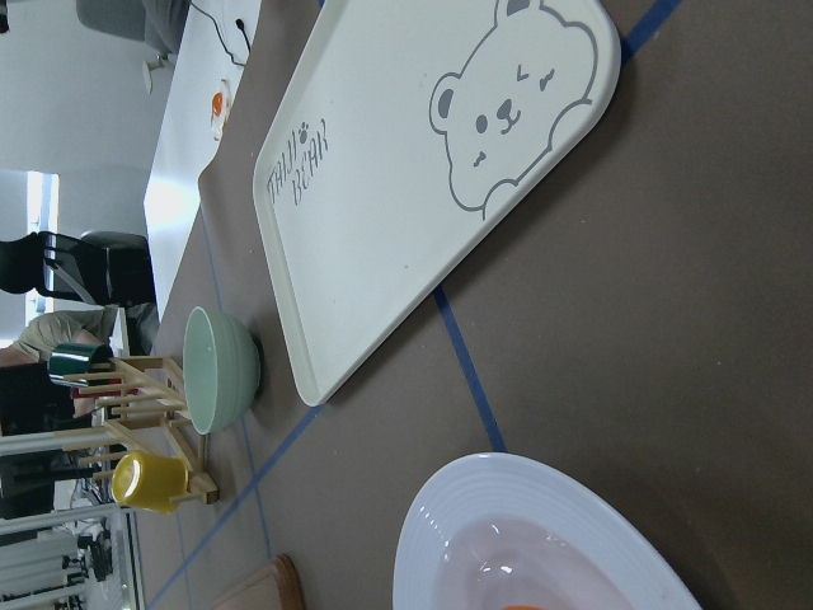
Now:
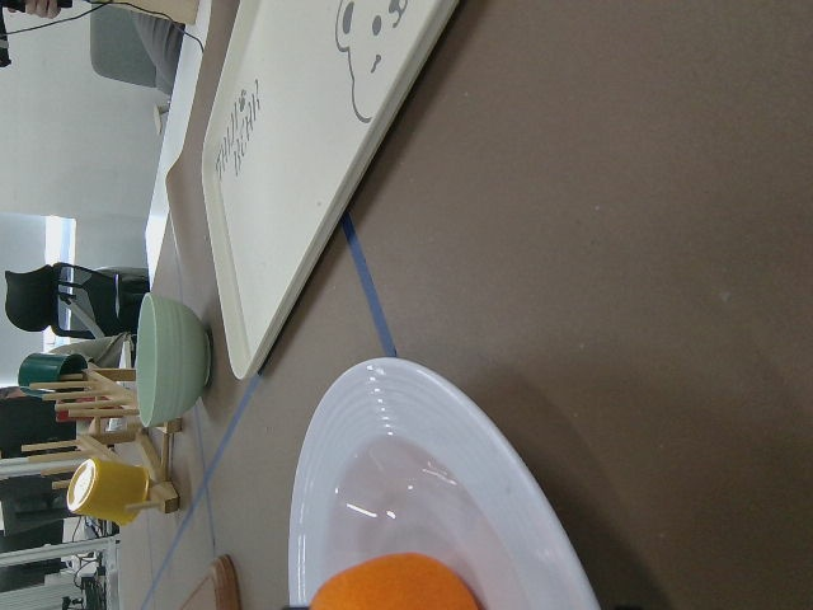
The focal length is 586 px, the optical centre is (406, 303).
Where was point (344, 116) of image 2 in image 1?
[439, 195]
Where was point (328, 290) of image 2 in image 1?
[415, 347]
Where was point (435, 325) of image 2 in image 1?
[541, 413]
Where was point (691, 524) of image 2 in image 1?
out of view
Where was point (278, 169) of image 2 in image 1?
[353, 217]
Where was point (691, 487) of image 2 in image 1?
out of view
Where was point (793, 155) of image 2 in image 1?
out of view
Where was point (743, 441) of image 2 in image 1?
out of view
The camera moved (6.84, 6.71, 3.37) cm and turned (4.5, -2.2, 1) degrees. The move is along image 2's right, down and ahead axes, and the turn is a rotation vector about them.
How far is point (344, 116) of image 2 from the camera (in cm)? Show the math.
Same point in image 1: (439, 195)
Lens distortion: small
Without the rotation = (439, 195) rotated by (-4.5, 2.2, -1) degrees = (460, 241)
Disparity in y = 241 − 116 = 125 px
Pixels from centre = 241 − 303 = -62 px
Depth = (focal length × move down − pixels from centre × move ahead) / disparity = (586 × 6.71 − (-62) × 3.37) / 125 = (3932.06 − (-208.94)) / 125 = 4141 / 125 = 33.1 cm
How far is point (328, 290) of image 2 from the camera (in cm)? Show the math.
Same point in image 1: (415, 347)
Lens distortion: small
Without the rotation = (415, 347) rotated by (-4.5, 2.2, -1) degrees = (439, 393)
Disparity in x = 439 − 328 = 111 px
Pixels from centre = 439 − 406 = 33 px
Depth = (focal length × move right − pixels from centre × move ahead) / disparity = (586 × 6.84 − 33 × 3.37) / 111 = (4008.24 − 111.21) / 111 = 3897.03 / 111 = 35.1 cm
